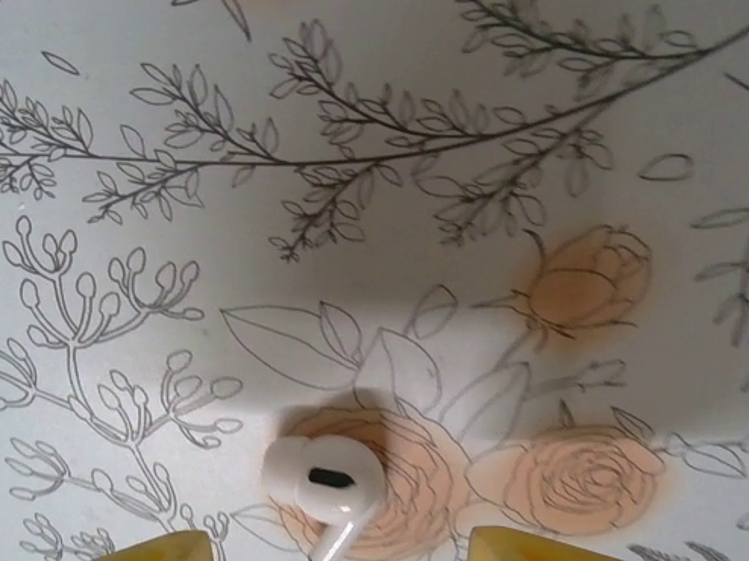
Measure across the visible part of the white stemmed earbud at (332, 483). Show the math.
Actual size ≈ 1.7 cm
Opposite edges: (295, 508), (375, 457)
Size in pixels = √((375 − 295)² + (508 − 457)²) = 95 px
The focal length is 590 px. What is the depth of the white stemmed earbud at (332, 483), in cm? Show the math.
Distance = focal length × actual size ÷ size in pixels = 590 × 1.7 ÷ 95 = 10.6 cm
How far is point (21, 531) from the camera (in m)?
0.132
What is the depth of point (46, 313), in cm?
10.7
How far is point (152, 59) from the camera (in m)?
0.087
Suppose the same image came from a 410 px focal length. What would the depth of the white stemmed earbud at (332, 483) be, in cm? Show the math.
Distance = focal length × actual size ÷ size in pixels = 410 × 1.7 ÷ 95 = 7.3 cm
